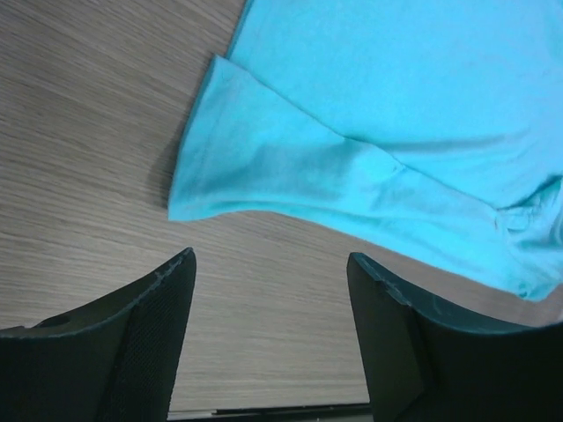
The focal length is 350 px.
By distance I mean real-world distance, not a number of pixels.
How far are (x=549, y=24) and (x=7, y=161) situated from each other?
50.3 centimetres

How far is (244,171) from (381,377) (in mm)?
159

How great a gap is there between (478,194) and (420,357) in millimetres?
381

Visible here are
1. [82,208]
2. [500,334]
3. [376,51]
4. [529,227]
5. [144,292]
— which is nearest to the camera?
[500,334]

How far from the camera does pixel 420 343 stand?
0.076 m

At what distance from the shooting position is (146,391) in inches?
3.57

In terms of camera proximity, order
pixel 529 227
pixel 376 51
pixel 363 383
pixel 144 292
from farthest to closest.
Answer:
pixel 529 227 > pixel 363 383 > pixel 376 51 > pixel 144 292

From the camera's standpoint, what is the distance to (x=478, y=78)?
33.9cm

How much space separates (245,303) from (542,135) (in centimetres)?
42.7

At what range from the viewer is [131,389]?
0.266ft

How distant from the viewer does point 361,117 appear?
11.10 inches

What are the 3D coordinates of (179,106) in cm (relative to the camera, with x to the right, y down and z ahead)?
(-6.2, -6.4, 21.0)

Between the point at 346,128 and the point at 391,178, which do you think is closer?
the point at 346,128

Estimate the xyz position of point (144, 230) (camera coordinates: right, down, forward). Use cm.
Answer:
(-8.8, 1.3, 22.2)

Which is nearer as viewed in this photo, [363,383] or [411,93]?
[411,93]

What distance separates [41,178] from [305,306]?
22.6cm

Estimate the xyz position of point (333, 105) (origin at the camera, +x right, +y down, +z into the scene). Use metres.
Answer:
(0.040, -0.081, 0.265)

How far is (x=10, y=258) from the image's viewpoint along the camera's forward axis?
19.0cm

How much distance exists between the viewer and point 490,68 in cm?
34.3

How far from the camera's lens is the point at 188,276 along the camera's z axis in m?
0.133

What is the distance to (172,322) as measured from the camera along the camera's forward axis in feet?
0.371

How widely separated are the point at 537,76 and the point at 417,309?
17.27 inches

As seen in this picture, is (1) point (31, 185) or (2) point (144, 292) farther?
(1) point (31, 185)
